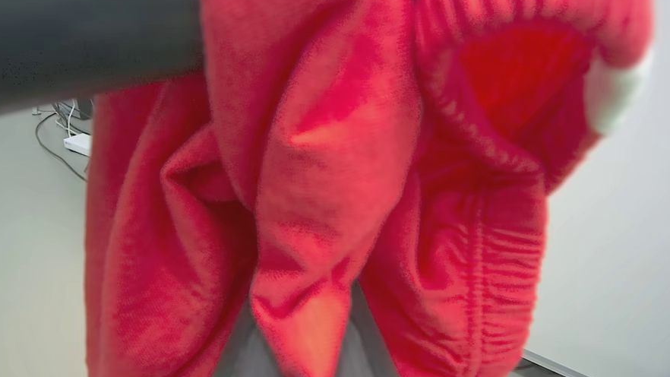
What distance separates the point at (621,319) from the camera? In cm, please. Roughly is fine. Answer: Somewhere near 58 cm.
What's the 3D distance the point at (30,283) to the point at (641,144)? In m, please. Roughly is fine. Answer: Looks like 1.12 m.
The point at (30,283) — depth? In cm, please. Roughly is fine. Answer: I'd say 74 cm.
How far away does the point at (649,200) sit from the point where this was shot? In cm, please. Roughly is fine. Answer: The camera is 52 cm from the point at (649,200).
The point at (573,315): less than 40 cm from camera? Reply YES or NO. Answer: NO
